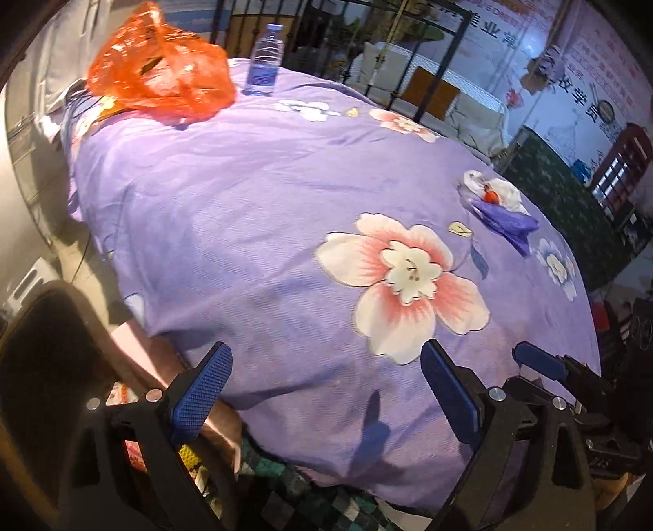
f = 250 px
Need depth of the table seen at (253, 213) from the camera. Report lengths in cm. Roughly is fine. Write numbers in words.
twenty centimetres

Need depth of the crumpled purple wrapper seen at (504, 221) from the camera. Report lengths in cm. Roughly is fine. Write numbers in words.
thirty-one centimetres

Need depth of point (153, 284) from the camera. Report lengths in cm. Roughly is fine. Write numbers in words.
twenty centimetres

